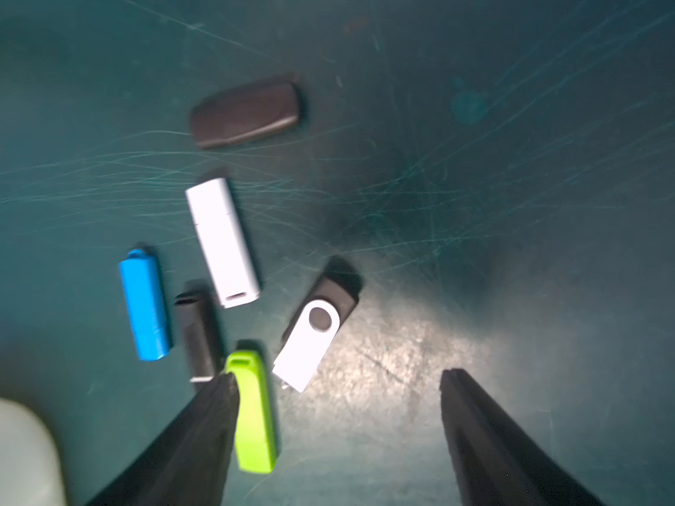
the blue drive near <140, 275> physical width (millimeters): 19
